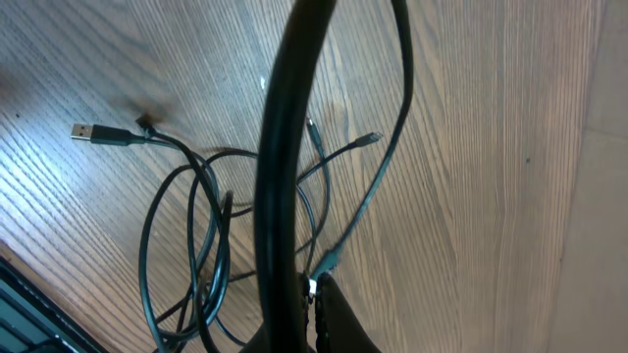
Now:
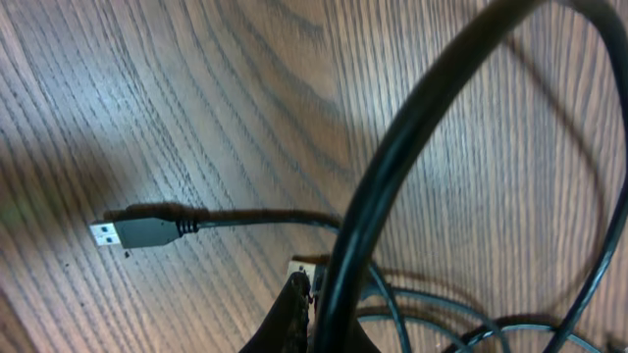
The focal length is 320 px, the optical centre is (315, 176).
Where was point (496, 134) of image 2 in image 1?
[220, 17]
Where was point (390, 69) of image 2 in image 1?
out of view
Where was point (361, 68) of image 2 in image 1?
out of view
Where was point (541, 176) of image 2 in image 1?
[252, 37]
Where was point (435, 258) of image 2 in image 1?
[211, 91]
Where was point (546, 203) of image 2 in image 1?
[259, 53]
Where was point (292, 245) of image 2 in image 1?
[126, 95]
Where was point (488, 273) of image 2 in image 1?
[242, 96]
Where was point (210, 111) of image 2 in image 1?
[46, 16]
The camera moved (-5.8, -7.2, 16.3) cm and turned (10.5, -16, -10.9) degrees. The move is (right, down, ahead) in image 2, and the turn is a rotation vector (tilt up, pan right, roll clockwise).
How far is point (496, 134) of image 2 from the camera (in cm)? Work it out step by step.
Same point in image 1: (220, 17)
Lens distortion: small
With the camera's turn undone = (220, 17) rotated by (-10.5, 16, 10.9) degrees = (338, 83)
Parallax in x = 338 - 496 = -158 px
Pixels from centre = 338 - 315 = 23 px
Depth = (focal length * move right - pixels from centre * move ahead) / parallax = (320 * (-5.8) - 23 * 16.3) / (-158) = (-1856 - 374.9) / (-158) = -2230.9 / (-158) = 14.1 cm
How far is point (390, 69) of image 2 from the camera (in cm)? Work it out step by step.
Same point in image 1: out of view, so can't triangulate
Depth by eye: about 13.4 cm
